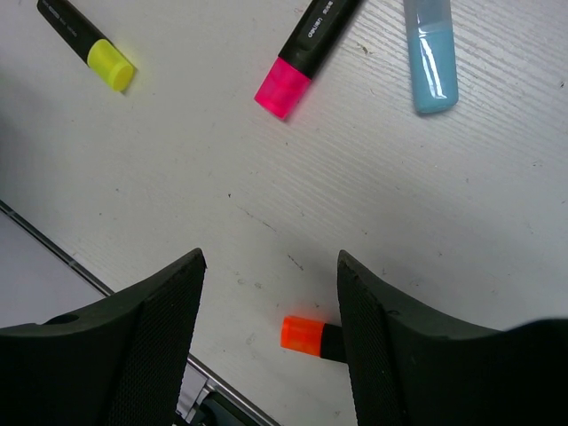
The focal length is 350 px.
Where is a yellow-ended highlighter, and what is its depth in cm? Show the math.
Pixel: (89, 46)
Edges: (75, 52), (98, 29)
Apparent size = √((98 - 75)² + (52 - 29)²) = 33 px
True size ≈ 2.6 cm
Depth = focal length · true size / apparent size = 350 · 2.6 / 33 = 27.6 cm
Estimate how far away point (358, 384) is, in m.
0.103
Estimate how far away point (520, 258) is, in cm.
21.0
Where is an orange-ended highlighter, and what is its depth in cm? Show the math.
Pixel: (306, 335)
Edges: (310, 354), (319, 321)
Apparent size = √((319 - 310)² + (354 - 321)²) = 34 px
True size ≈ 2.6 cm
Depth = focal length · true size / apparent size = 350 · 2.6 / 34 = 26.8 cm
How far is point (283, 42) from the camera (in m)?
0.233
